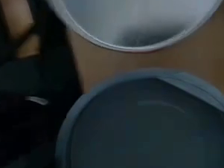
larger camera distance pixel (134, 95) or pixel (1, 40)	Pixel (1, 40).
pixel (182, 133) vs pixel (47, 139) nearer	Pixel (182, 133).
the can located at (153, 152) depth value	8.6 centimeters.
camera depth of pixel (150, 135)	8.6 centimeters.
